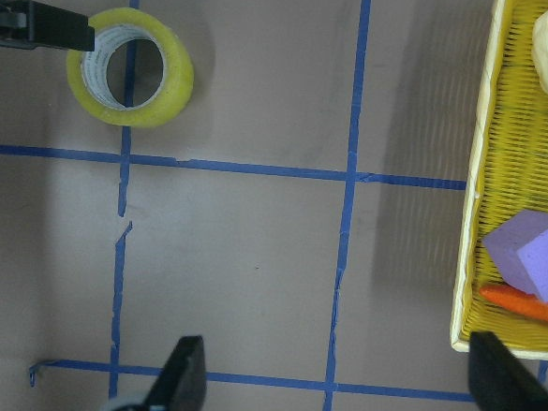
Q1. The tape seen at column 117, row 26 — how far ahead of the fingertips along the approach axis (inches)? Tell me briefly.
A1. 10.9in.

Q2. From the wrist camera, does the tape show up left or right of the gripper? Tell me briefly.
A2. Hmm, left.

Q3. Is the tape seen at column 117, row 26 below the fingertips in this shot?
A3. No.

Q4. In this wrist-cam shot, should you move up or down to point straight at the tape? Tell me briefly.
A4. Go up.

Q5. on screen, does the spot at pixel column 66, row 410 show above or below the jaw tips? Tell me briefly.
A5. The spot at pixel column 66, row 410 appears below the jaw tips in the frame.

